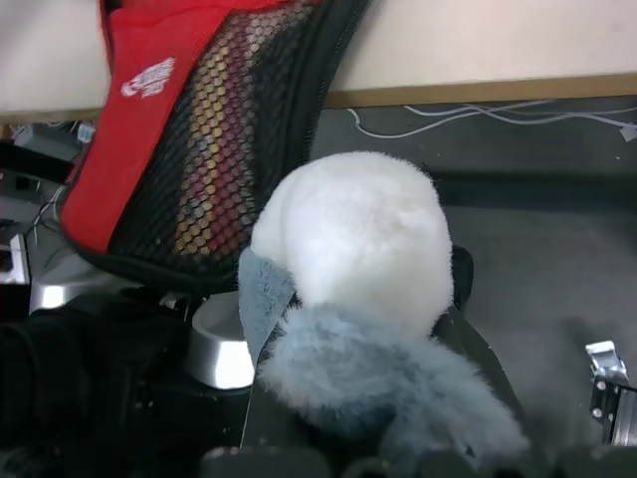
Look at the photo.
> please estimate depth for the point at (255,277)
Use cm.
9.0 cm
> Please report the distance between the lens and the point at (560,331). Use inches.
31.2 in
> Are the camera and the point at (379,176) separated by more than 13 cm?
nope
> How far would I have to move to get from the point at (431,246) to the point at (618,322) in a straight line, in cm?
90.8 cm
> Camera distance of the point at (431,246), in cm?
6.7 cm
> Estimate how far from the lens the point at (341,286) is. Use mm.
63 mm
